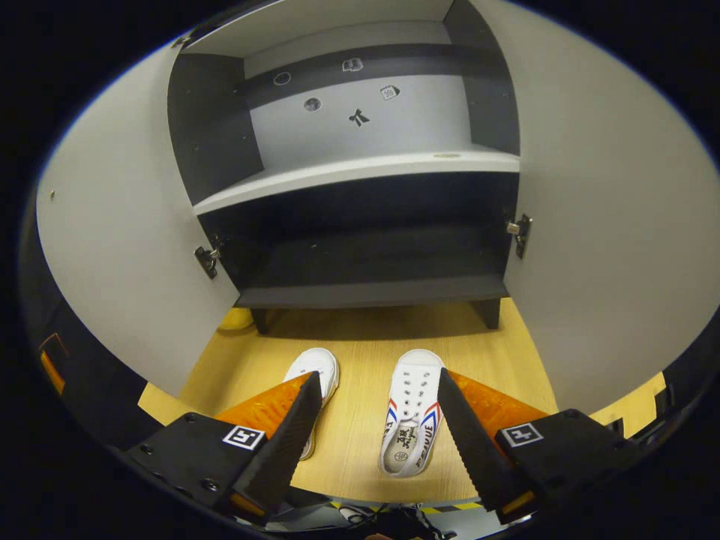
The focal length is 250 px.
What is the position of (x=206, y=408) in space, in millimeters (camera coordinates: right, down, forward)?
(-292, 284, 301)

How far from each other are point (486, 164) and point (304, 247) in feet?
1.31

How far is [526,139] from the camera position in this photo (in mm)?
166

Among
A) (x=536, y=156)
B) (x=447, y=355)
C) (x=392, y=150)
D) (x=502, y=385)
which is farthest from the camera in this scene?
(x=392, y=150)

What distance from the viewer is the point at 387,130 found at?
42.0 centimetres

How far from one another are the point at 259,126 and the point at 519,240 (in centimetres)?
58.6

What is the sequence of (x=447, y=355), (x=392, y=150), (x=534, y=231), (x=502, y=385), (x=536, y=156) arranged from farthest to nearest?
(x=392, y=150)
(x=447, y=355)
(x=502, y=385)
(x=534, y=231)
(x=536, y=156)

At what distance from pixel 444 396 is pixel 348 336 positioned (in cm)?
32.5

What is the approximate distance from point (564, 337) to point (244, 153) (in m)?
0.64

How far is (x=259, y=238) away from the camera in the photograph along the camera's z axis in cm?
47.2

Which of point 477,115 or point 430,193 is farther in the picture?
point 430,193

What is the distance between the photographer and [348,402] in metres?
0.31

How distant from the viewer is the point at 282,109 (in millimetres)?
404

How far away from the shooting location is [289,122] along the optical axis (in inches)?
16.76

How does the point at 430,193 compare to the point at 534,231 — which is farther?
the point at 430,193

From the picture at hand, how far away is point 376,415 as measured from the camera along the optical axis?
28.7 centimetres

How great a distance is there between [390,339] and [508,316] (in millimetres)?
241

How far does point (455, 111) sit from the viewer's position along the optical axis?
1.201 ft

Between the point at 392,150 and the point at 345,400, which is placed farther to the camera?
the point at 392,150

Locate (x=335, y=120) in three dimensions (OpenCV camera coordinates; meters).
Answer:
(-0.059, -0.363, 0.417)

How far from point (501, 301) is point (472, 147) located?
355 mm

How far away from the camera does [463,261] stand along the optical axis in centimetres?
37.6

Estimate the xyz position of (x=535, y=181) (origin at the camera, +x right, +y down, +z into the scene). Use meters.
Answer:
(0.176, -0.104, 0.179)
